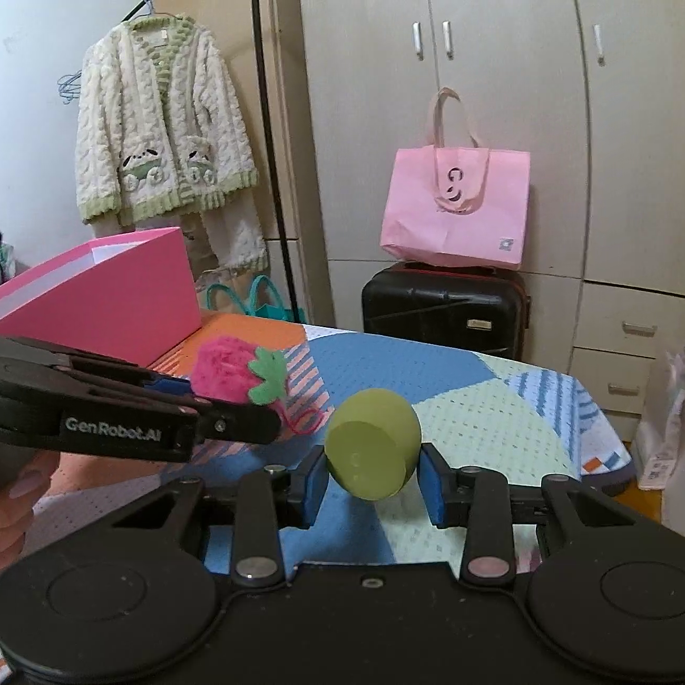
Query: For someone standing in front of the camera and facing it, is the pink tote bag located at <455, 203> to their right or left?
Result: Left.
Query: Is the part of the pink box located at <118, 295> lost if only the right half of the frame is kept?
Result: Yes.
Query: If a pan meant to centre the black case located at <478, 310> went the wrong way, which edge of the view would the black case located at <478, 310> drift toward, right or left?
Result: Right.
